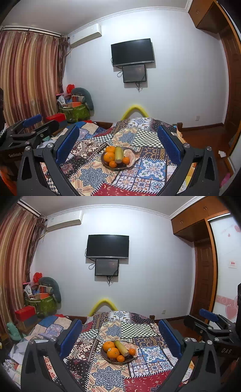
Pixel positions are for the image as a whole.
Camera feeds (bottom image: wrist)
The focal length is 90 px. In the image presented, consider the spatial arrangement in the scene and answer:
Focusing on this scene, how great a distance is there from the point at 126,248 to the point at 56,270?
1383 millimetres

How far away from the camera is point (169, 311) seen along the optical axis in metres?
1.911

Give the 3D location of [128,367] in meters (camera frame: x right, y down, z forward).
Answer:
(0.033, 0.340, 0.324)

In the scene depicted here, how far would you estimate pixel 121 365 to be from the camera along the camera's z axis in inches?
13.35

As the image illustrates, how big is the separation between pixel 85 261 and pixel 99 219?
912 mm

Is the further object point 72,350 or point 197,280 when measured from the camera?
point 197,280

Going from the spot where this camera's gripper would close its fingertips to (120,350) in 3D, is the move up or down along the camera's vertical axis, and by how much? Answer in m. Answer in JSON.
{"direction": "down", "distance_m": 0.236}

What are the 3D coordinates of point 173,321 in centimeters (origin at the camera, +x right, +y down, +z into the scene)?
(130.9, 68.3, 195.8)

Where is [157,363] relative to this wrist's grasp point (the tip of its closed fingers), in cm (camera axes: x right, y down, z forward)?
(18.0, 30.7, 19.7)

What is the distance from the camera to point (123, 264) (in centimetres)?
159.1

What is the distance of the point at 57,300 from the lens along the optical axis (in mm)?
1460

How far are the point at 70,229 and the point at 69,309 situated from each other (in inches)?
64.24

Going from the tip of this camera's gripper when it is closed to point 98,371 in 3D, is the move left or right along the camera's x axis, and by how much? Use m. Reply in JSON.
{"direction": "left", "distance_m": 0.096}

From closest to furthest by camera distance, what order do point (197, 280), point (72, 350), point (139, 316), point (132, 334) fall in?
point (72, 350), point (132, 334), point (139, 316), point (197, 280)

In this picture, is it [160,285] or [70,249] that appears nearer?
[70,249]

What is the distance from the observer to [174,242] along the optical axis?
160.1 cm

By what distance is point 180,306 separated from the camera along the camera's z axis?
192.4cm

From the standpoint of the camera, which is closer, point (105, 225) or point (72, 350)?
point (72, 350)

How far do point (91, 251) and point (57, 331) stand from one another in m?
1.320

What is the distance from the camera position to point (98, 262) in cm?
146.4

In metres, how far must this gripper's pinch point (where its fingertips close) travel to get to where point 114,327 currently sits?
0.592

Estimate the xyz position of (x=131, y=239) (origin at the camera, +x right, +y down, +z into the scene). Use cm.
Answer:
(20.1, -100.4, 151.4)

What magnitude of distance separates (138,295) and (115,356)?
4.730 feet

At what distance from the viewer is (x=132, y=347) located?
42.0 cm

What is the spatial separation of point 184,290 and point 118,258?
1.673 metres

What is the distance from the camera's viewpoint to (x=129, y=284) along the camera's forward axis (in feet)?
5.478

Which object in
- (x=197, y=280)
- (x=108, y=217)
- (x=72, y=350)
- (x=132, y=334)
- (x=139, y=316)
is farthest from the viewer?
(x=197, y=280)
